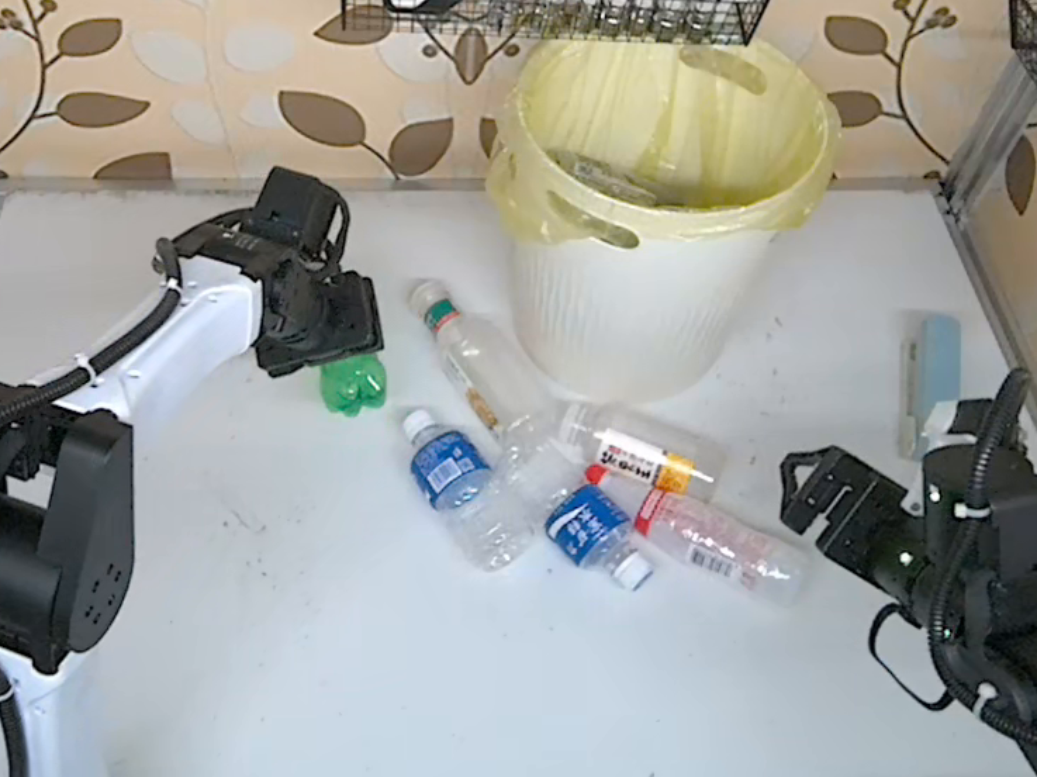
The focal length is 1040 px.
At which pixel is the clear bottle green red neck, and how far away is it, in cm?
(511, 400), 103.5 cm
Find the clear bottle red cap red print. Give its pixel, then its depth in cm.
(715, 544), 88.1 cm
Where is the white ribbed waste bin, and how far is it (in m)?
(670, 318), 0.911 m
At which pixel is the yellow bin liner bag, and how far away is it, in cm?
(654, 141), 105.3 cm
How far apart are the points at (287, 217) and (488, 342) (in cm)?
35.6
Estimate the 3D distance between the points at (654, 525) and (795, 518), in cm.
20.8
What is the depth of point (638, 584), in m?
0.885
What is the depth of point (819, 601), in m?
0.891
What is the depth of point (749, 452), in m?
0.998
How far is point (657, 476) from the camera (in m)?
0.937
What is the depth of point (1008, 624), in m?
0.570
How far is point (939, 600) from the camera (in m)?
0.584
